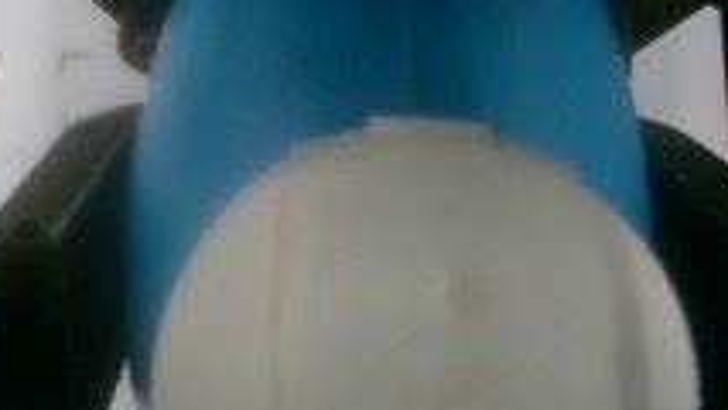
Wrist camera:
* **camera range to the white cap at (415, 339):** 60 millimetres
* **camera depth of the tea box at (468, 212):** no tea box in view
